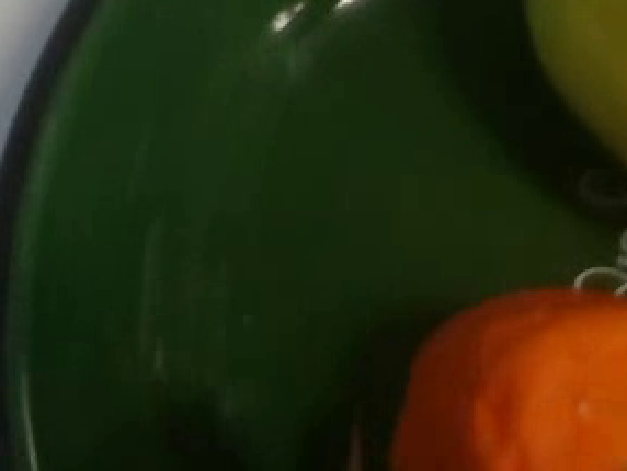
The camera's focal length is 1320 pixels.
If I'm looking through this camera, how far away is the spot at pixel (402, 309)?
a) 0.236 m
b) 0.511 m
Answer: a
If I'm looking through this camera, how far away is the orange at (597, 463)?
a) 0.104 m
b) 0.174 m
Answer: b
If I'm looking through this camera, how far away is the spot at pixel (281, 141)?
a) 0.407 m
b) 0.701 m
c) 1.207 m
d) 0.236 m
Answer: d
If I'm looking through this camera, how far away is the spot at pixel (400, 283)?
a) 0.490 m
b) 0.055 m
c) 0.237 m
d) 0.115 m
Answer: c
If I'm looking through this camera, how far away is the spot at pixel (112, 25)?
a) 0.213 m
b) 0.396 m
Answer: a
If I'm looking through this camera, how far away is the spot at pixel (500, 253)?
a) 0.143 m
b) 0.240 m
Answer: b
